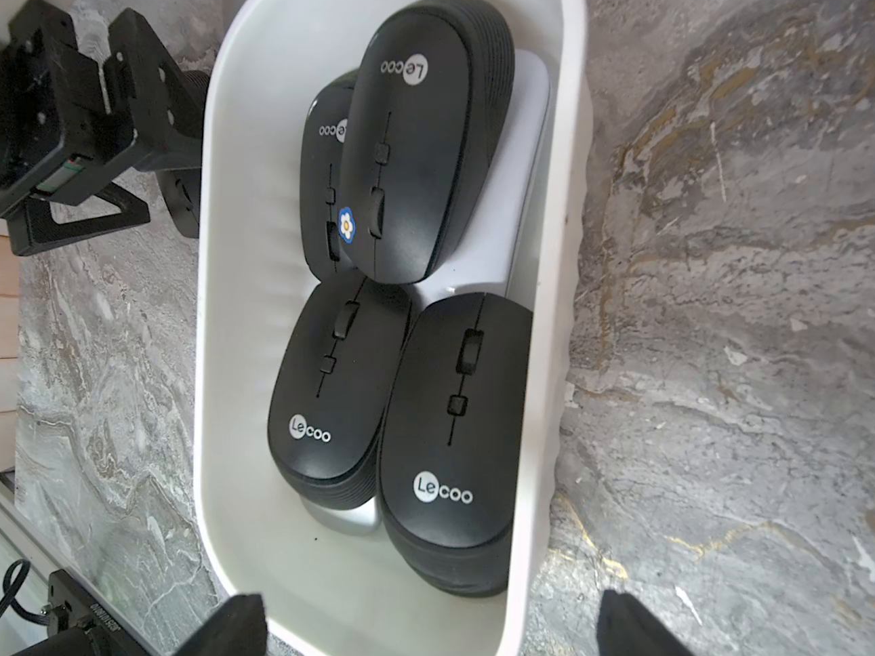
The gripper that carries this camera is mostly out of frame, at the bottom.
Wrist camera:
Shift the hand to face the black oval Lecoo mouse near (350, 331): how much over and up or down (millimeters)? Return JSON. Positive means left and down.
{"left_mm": 36, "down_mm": -15}

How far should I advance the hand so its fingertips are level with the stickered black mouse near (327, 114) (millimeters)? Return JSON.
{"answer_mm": 164}

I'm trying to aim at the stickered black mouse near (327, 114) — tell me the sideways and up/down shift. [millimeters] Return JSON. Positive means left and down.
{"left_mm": 50, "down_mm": -88}

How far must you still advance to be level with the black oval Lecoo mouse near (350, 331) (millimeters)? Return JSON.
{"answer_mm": 106}

